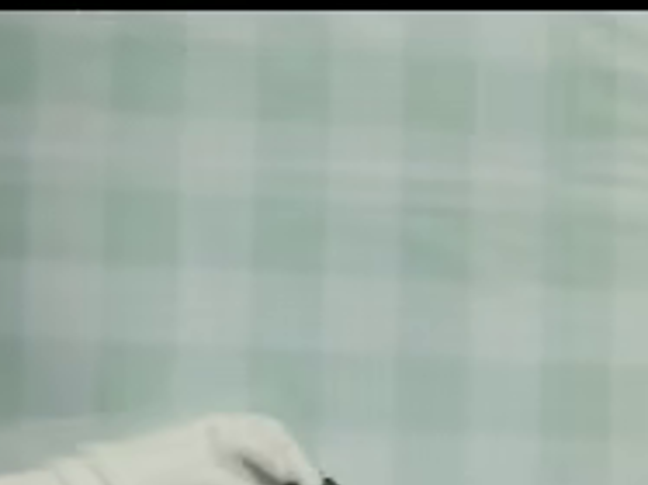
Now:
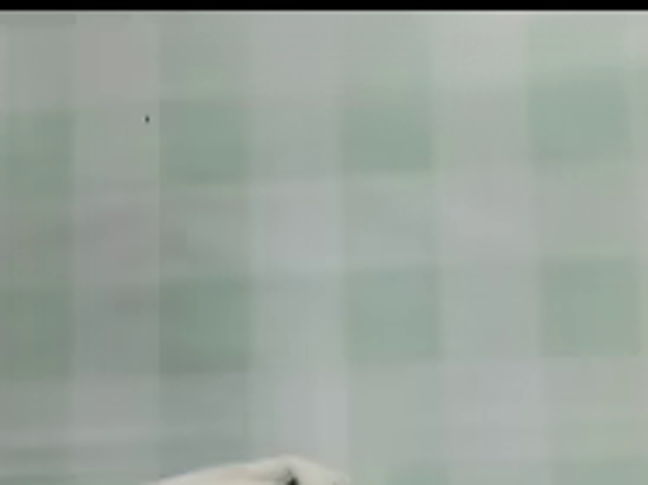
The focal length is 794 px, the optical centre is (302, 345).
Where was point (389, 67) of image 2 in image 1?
out of view
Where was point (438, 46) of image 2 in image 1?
out of view
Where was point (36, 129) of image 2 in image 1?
out of view
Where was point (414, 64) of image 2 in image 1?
out of view
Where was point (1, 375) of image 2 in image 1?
out of view
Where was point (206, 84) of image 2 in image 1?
out of view
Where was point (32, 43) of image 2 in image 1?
out of view
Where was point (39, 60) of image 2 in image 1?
out of view
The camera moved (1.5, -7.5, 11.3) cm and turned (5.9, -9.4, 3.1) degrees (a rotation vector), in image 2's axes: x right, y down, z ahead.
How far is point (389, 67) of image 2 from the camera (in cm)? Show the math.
Same point in image 1: out of view, so can't triangulate
Depth ≈ 33.7 cm
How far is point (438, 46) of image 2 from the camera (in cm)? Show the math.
Same point in image 1: out of view, so can't triangulate
Depth ≈ 33.6 cm
